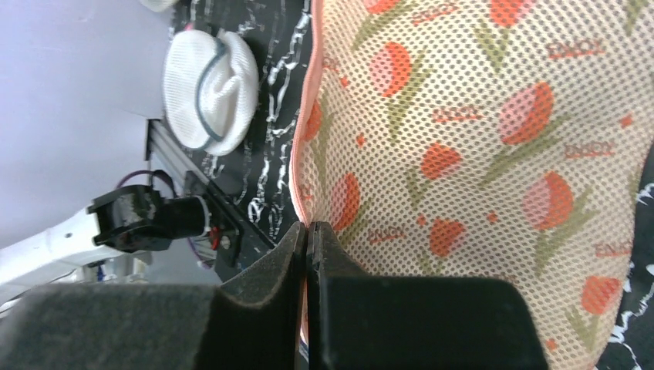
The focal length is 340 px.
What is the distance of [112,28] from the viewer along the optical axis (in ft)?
1.94

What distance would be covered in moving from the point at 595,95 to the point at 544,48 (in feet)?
0.11

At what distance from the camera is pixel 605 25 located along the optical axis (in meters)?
0.15

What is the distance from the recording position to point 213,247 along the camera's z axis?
1.698 ft

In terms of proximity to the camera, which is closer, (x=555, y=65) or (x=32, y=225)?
(x=555, y=65)

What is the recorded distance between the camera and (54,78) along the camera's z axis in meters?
0.57

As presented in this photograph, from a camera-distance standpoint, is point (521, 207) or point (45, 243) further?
point (45, 243)

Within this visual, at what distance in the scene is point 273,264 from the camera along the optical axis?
0.299 ft

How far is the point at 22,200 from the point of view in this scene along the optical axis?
0.63m

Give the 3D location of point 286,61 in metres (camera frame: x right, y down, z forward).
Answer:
(-0.045, -0.139, 0.365)

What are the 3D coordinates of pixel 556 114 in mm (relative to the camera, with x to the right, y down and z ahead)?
(111, -36, 161)

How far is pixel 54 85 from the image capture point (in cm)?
57.7

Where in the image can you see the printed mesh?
(478, 131)

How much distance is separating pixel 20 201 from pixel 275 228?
57.2 cm

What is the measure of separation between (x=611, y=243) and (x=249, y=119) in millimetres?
338

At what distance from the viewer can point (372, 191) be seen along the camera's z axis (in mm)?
183

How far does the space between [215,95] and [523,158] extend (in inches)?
12.13

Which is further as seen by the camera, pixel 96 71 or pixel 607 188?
pixel 96 71
